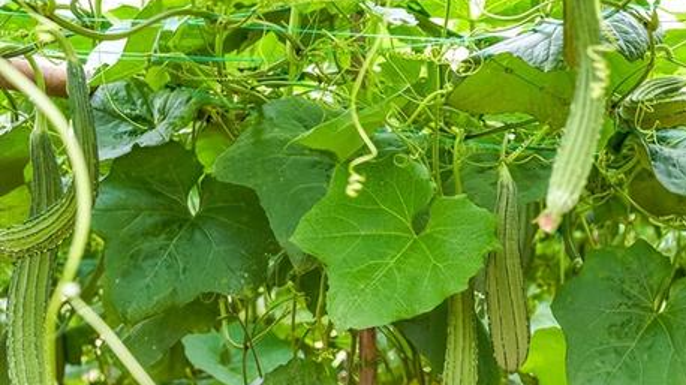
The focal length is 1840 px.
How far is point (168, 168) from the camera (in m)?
2.591
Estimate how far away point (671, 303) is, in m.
2.522
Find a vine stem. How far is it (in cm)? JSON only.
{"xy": [135, 370], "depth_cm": 184.9}
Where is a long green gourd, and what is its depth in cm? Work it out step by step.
Position in the image: (507, 280)
Endpoints: (505, 165), (510, 370)
Size in the image = √((510 − 505)² + (370 − 165)²) = 205 px
Real size ≈ 25.8 cm
Depth = focal length × real size ÷ size in the image = 1840 × 25.8 ÷ 205 = 231.6 cm
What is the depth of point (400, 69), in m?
2.494
